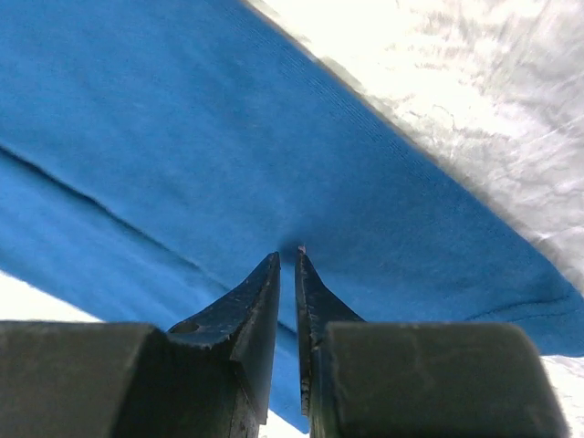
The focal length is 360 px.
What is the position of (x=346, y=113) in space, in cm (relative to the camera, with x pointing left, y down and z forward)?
(-1.4, -3.2, 11.0)

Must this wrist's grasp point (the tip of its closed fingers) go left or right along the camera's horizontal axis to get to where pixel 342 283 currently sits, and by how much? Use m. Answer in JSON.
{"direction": "right", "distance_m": 0.024}

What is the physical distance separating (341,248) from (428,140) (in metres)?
0.055

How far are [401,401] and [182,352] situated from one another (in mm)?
25

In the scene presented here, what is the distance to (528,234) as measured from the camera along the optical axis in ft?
0.414

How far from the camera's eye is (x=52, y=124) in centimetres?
13.7

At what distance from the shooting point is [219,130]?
0.123 meters

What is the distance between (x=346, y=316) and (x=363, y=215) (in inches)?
2.19

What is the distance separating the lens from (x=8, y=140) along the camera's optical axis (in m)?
0.146

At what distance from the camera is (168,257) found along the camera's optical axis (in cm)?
17.7

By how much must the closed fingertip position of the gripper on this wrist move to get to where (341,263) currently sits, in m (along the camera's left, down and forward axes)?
(-0.023, 0.001, 0.001)

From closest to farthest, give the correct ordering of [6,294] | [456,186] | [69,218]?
[456,186]
[69,218]
[6,294]

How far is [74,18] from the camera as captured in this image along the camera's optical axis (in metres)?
0.105

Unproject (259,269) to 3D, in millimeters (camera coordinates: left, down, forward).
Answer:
(14, 18, 123)

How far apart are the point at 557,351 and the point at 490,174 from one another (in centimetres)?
9.3

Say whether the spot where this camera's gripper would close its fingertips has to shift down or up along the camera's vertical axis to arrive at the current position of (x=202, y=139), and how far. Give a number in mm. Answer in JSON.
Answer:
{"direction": "up", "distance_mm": 46}

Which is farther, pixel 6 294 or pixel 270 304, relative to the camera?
pixel 6 294

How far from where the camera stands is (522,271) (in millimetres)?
132

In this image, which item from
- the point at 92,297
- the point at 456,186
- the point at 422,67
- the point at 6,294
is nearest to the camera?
the point at 422,67

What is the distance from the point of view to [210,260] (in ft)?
0.556

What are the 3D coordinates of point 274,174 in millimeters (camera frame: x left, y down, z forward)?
(9, -15, 130)

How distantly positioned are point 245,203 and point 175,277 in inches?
2.76

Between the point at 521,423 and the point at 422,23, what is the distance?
0.297 ft

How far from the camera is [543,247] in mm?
128

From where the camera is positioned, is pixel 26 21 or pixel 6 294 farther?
pixel 6 294

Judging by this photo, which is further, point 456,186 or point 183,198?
point 183,198

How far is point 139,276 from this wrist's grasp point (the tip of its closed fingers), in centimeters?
9.4
